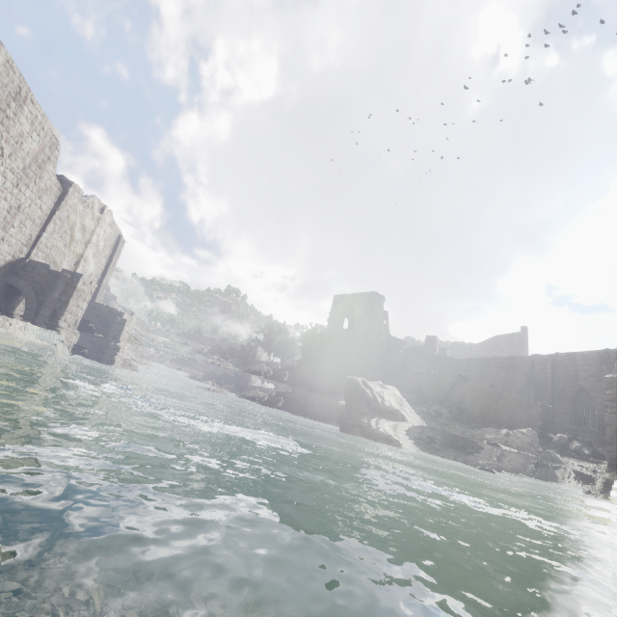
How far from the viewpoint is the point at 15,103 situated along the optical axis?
13.9 metres

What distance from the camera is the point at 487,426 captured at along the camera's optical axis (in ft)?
61.8

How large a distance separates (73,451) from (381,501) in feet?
21.3

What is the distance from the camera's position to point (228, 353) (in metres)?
73.1

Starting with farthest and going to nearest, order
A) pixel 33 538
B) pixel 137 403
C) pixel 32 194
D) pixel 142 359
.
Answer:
pixel 142 359
pixel 32 194
pixel 137 403
pixel 33 538

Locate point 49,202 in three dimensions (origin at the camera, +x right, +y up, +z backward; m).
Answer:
(-14.92, 6.08, -17.78)

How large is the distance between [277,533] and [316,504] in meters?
2.00

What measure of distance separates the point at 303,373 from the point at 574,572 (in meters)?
32.5

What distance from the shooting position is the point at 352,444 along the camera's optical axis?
1332cm

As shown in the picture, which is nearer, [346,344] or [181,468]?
[181,468]

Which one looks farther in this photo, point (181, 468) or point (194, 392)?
point (194, 392)

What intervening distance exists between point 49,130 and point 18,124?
81.0 inches

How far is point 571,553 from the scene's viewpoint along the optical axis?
22.7 feet

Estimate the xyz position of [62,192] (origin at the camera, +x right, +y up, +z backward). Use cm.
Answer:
(-1475, 695, -1847)

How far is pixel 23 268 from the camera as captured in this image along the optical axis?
16641 mm

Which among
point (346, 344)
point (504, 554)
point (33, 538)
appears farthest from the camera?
point (346, 344)

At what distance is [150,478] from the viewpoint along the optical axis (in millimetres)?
4504

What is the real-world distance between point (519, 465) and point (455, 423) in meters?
8.13

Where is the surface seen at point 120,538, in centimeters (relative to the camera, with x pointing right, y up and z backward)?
(-181, -221, -296)

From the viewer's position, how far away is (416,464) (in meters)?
13.4

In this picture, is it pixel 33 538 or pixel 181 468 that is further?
pixel 181 468

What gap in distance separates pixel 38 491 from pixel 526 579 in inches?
286

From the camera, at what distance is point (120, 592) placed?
232 cm
